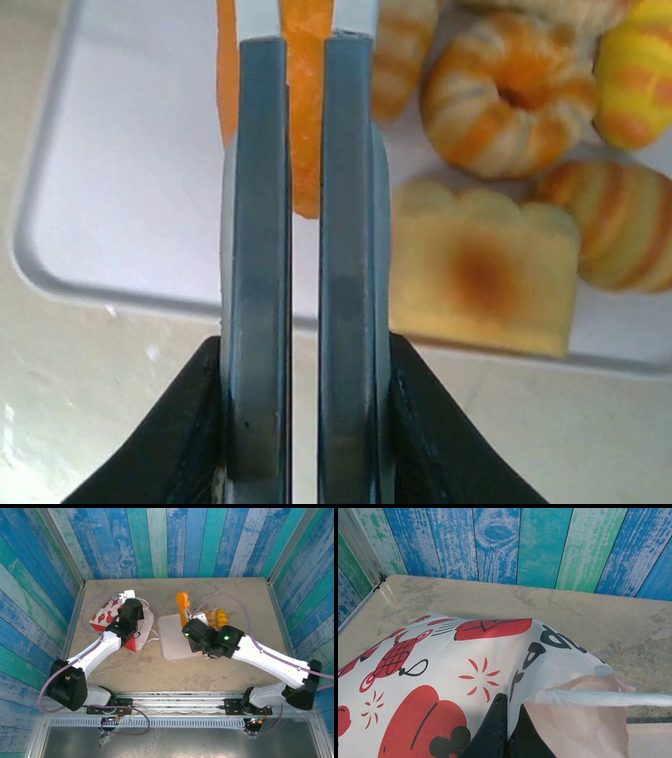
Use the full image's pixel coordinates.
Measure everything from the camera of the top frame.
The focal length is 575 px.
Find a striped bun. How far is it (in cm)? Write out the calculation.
Position in the image: (627, 225)
Endpoints: (594, 161), (665, 289)
Apparent size = √((665 − 594)² + (289 − 161)²) = 146 px
True size ≈ 7.4 cm
Distance from the camera = focal length × true size / apparent size = 575 × 7.4 / 146 = 29.1 cm
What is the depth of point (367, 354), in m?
0.074
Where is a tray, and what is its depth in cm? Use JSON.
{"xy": [123, 116], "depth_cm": 32.4}
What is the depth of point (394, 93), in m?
0.310
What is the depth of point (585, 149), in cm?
33.6
